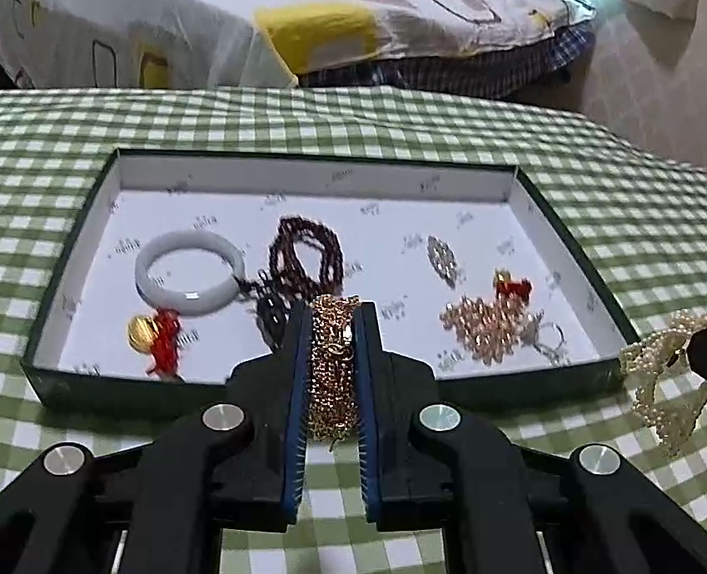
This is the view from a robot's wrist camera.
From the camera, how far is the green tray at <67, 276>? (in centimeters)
26.3 cm
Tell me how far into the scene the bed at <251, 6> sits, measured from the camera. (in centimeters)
58.9 cm
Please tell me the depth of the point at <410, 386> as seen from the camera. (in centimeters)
8.9 cm
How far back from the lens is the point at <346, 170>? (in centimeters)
38.9 cm
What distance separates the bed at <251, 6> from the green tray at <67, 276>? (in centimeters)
48.8 cm
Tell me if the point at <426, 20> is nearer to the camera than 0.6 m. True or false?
false
